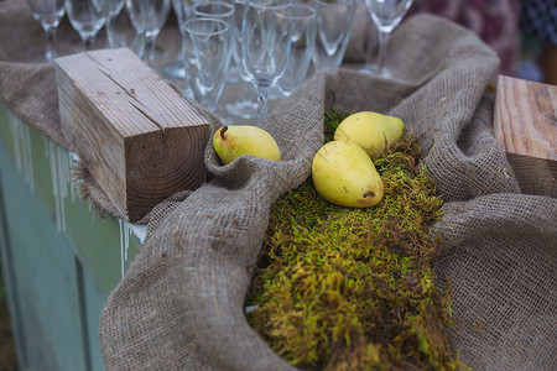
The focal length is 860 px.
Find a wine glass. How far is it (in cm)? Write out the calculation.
Position in the image: (207, 58)
Endpoints: (207, 19), (207, 108)
Apparent size = 108 - 19 = 89 px
Real size ≈ 11.6 cm
Depth = focal length * real size / apparent size = 860 * 11.6 / 89 = 112.1 cm
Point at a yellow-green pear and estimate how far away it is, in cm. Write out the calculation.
Position in the image: (347, 176)
Endpoints: (317, 151), (378, 202)
Apparent size = sqrt((378 - 317)^2 + (202 - 151)^2) = 80 px
Real size ≈ 8.7 cm
Depth = focal length * real size / apparent size = 860 * 8.7 / 80 = 93.5 cm
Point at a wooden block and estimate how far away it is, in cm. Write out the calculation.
Position in the image: (130, 129)
Endpoints: (73, 55), (178, 191)
Apparent size = sqrt((178 - 73)^2 + (191 - 55)^2) = 172 px
Real size ≈ 19.9 cm
Depth = focal length * real size / apparent size = 860 * 19.9 / 172 = 99.5 cm
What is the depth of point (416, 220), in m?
0.93
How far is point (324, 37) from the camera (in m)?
1.27
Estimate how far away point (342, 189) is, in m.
0.94
